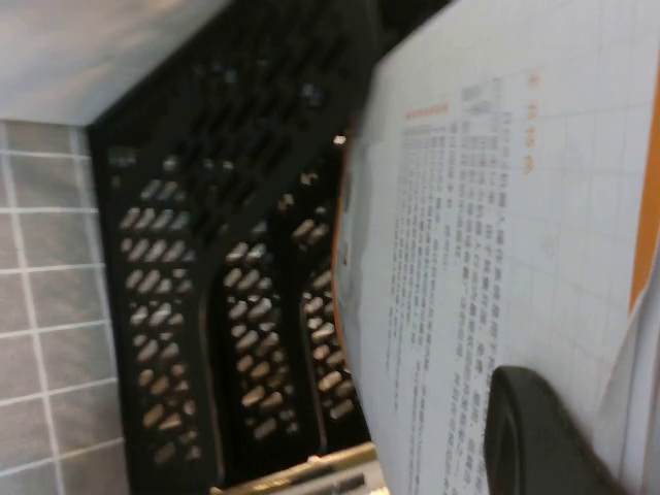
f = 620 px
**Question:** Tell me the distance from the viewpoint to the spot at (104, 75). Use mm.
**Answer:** 406 millimeters

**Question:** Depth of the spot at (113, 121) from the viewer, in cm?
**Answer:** 44.5 centimeters

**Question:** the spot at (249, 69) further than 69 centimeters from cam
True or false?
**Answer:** False

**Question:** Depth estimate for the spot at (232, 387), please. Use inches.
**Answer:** 18.2 inches

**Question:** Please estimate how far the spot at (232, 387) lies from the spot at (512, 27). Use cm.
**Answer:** 37.4 centimeters

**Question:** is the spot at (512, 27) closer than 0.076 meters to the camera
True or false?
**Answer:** False

